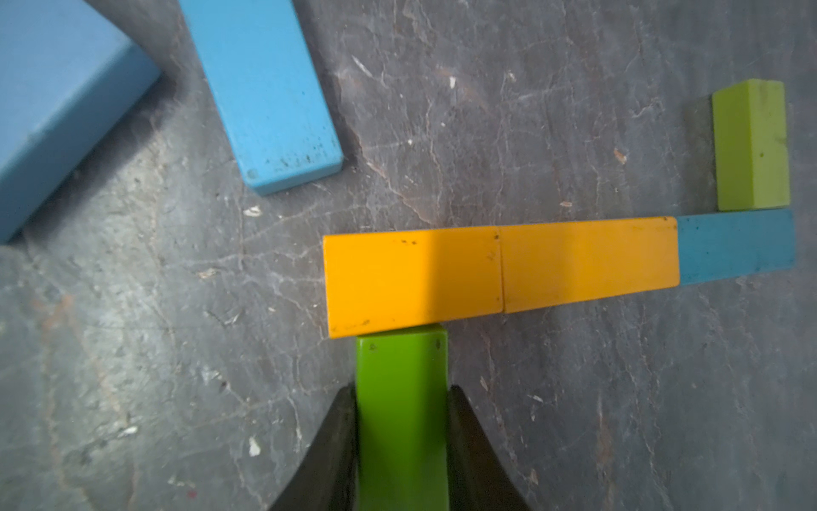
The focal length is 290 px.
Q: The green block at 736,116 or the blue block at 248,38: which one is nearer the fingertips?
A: the blue block
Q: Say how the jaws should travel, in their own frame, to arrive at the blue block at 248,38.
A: left by 44 mm, then up by 101 mm, then forward by 33 mm
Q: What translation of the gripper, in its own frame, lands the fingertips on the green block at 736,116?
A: right by 169 mm, then up by 79 mm, then forward by 96 mm
